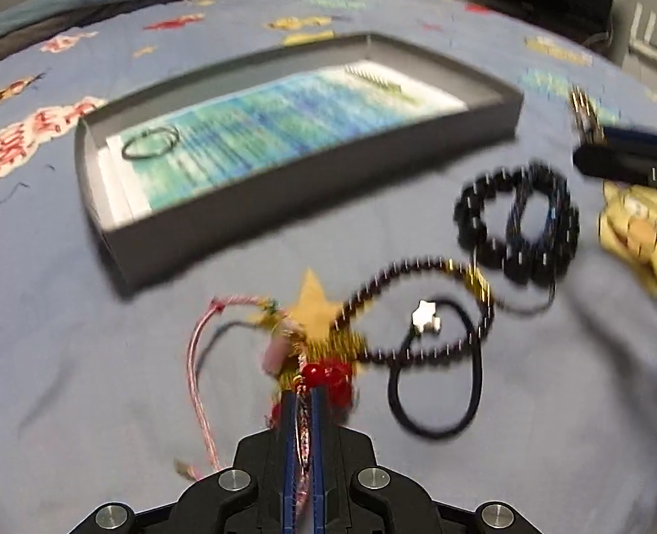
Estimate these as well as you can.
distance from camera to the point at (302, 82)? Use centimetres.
Roughly 33.8 centimetres.
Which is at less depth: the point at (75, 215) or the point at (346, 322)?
the point at (346, 322)
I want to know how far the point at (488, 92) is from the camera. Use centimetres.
Roughly 28.4 centimetres from the viewpoint.
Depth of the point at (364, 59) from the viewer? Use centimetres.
Approximately 37.7 centimetres.
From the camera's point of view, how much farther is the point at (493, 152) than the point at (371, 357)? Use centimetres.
10.2 centimetres.
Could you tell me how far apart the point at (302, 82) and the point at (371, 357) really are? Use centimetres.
It comes to 27.9 centimetres.
